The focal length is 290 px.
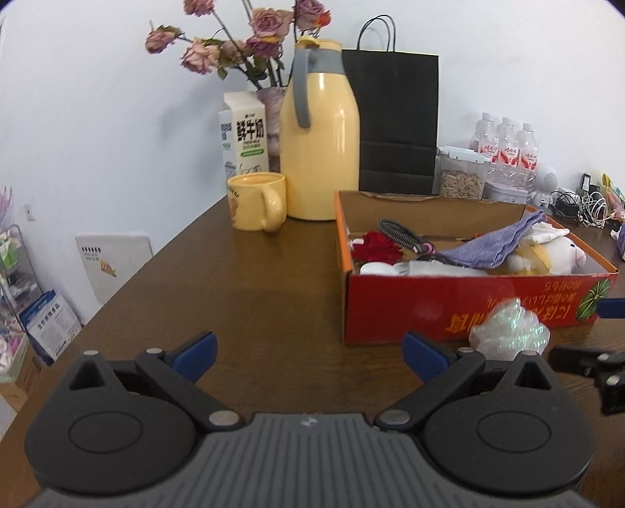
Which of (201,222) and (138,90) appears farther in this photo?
(138,90)

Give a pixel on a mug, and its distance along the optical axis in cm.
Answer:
[256, 201], 43.3 cm

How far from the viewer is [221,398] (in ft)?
0.624

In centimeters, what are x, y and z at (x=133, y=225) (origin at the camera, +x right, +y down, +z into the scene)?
(-59.6, -12.1, 85.0)

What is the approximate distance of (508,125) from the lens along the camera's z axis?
0.545m

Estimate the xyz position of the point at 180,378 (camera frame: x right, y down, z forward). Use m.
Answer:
(-0.038, 0.035, 0.075)

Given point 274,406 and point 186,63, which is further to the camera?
point 186,63

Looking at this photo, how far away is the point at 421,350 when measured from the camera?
117 millimetres

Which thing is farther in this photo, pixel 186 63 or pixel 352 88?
pixel 352 88

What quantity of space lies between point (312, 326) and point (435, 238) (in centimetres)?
26.7

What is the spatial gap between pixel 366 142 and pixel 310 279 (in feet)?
1.217

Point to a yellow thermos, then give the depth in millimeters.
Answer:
[319,129], 422 millimeters

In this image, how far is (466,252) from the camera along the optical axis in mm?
307

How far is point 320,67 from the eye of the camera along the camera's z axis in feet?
1.287

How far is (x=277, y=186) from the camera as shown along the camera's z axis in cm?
44.5

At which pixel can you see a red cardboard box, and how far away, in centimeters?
(468, 305), 20.8 centimeters

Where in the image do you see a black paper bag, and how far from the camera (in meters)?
(390,121), 0.531 meters

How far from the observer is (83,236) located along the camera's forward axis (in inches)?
35.32

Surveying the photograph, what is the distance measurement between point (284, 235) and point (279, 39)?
1.166ft

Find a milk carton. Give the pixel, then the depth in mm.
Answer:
[244,135], 512 mm

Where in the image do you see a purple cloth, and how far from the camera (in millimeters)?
(492, 245), 260 millimeters

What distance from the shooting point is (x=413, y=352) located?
4.88 inches

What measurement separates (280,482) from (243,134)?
0.561 metres
